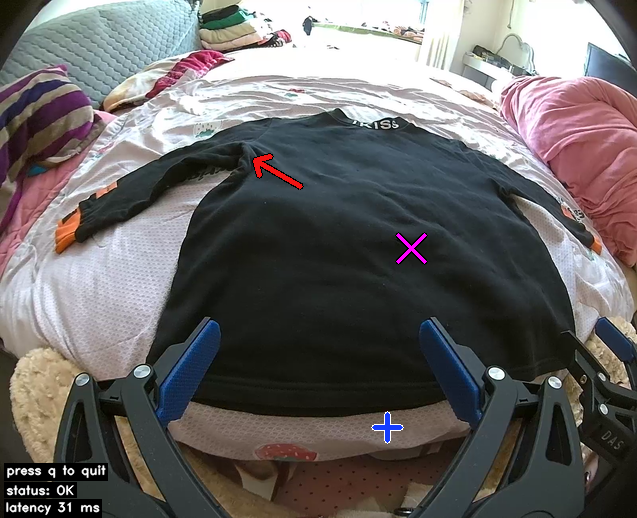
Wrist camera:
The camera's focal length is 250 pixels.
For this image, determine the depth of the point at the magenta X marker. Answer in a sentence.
It's 209 millimeters away.

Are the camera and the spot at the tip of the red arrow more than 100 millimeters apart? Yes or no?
yes

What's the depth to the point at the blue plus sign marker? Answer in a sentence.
It's roughly 145 millimeters from the lens.

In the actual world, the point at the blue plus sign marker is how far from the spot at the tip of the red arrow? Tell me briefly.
About 304 millimeters, straight-line.

